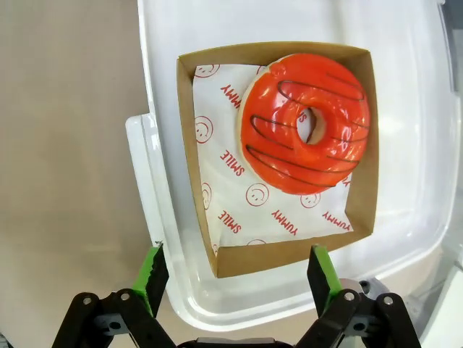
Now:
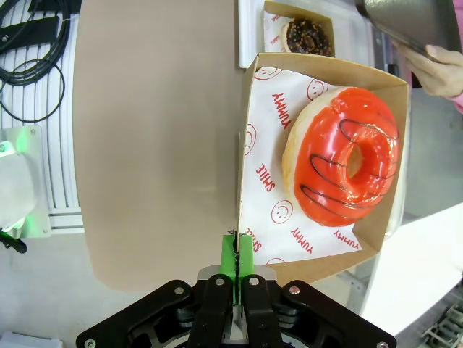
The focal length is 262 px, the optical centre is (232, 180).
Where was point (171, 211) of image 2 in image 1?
[57, 282]
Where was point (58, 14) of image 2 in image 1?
out of view
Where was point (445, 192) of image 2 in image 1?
out of view
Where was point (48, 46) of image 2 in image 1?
out of view
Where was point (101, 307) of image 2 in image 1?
hidden
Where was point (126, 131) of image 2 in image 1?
out of view
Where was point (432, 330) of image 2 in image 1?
out of view
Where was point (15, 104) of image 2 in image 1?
out of view
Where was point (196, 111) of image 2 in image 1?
[49, 94]
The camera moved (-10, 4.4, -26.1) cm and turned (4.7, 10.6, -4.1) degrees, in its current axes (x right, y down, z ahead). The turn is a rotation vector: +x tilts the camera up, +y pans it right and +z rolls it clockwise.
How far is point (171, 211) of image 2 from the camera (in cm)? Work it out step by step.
Same point in image 1: (57, 282)
Lens distortion: too large to triangulate
Estimated depth ≈ 40.9 cm
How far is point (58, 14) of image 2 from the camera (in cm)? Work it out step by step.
Same point in image 1: out of view, so can't triangulate
Estimated depth ≈ 37.2 cm
